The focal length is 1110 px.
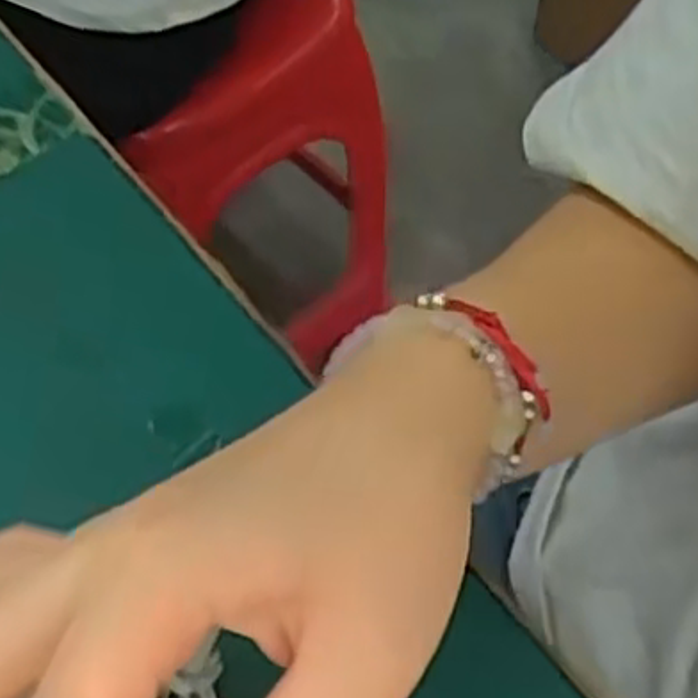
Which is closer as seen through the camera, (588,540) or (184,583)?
(184,583)

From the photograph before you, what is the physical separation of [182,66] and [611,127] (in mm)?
615

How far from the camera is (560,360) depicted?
1.121 ft

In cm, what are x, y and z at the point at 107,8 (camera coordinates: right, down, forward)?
(-15.6, -22.0, 70.0)

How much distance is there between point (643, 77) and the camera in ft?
0.977

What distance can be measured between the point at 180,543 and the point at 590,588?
0.282 meters

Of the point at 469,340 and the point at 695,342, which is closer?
the point at 469,340

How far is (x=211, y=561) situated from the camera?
0.685 feet

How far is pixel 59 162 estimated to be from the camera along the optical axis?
40.3 cm

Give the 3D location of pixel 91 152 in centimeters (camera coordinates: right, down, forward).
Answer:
(-9.6, -7.4, 40.9)

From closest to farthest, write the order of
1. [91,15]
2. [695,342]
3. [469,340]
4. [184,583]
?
1. [184,583]
2. [469,340]
3. [695,342]
4. [91,15]

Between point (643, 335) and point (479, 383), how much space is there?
0.094 m

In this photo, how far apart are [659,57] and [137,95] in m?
0.651

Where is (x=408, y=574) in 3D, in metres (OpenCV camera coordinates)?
(0.012, 0.046, 0.231)

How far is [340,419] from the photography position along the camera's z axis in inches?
9.86

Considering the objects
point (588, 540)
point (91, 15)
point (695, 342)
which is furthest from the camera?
point (91, 15)

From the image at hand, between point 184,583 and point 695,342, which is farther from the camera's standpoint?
point 695,342

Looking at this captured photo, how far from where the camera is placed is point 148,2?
70.0 cm

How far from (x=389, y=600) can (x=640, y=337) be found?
0.148 m

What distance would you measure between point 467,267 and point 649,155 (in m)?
1.077

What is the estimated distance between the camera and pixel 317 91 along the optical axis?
0.939 m

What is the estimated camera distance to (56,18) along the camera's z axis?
27.58 inches

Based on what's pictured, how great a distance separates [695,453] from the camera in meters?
0.433
